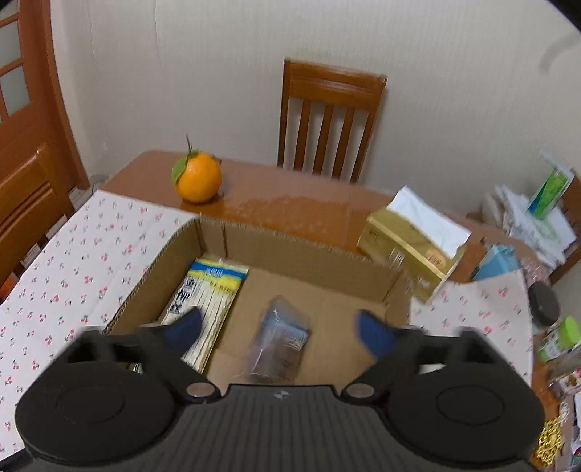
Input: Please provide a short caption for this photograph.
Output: Gripper above an open box holding two items
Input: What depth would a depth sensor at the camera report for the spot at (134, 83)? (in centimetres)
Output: 108.8 cm.
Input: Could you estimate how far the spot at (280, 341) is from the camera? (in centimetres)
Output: 25.0 cm.
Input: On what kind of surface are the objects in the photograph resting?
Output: They are on a brown table partly covered by a white cloth with a small floral pattern.
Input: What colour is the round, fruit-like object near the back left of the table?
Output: Orange
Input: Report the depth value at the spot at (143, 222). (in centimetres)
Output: 39.2 cm.
